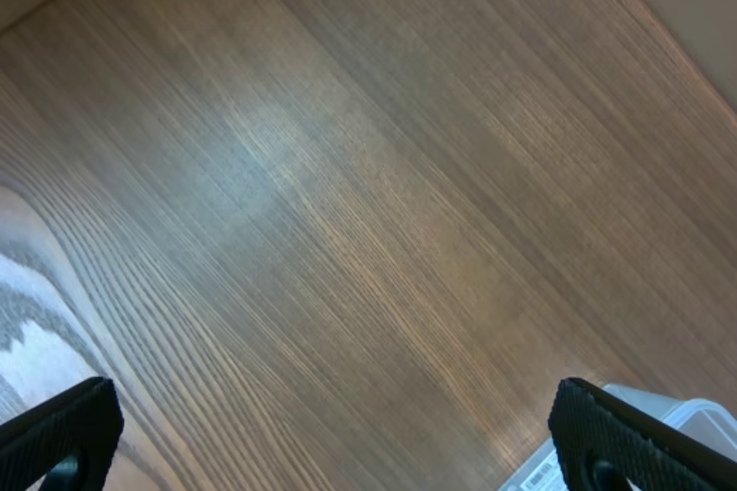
Query: Robot, is the container at x=698, y=418 under 20 centimetres from your finger tips?
Result: No.
